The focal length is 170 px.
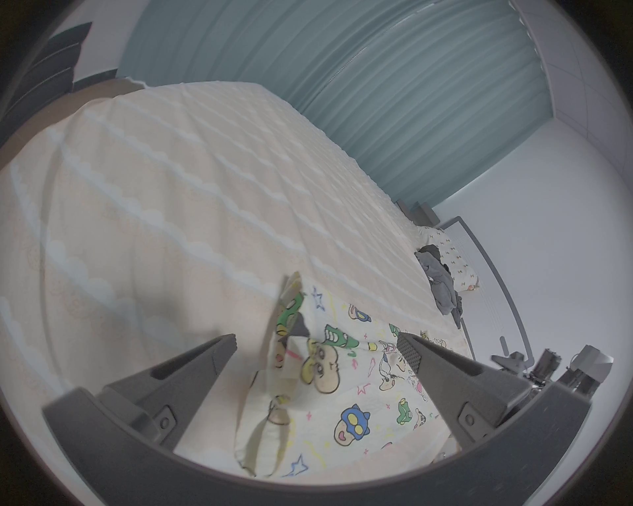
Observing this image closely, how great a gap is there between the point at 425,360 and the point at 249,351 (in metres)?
0.127

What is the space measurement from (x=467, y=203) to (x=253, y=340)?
2174mm

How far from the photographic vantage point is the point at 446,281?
704 mm

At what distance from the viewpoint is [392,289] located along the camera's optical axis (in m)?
0.392

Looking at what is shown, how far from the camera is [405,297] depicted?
1.404ft

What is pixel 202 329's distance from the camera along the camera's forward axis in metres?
0.109

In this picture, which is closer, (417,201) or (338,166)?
(338,166)

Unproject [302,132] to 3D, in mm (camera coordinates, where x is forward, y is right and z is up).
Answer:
(615, -53, 498)

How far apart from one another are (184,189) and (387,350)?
1.057 ft

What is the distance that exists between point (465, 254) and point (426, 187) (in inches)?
31.48

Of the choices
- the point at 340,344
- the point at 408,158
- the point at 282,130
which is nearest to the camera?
the point at 340,344

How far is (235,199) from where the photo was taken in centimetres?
20.1

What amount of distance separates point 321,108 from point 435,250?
1220 millimetres

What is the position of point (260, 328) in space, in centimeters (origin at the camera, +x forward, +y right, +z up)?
(14.4, -5.0, -6.9)

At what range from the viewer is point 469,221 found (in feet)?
4.322

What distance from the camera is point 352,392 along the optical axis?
6.02 inches

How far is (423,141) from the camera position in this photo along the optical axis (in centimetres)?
116.4

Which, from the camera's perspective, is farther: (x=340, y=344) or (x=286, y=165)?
(x=286, y=165)

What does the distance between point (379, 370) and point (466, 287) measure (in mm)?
1421

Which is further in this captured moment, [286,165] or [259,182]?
[286,165]

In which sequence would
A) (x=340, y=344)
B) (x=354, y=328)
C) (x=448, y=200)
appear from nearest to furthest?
(x=340, y=344) → (x=354, y=328) → (x=448, y=200)

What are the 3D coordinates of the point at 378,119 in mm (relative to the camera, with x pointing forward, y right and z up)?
(1057, 488, 1027)

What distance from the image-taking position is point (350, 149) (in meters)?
1.259
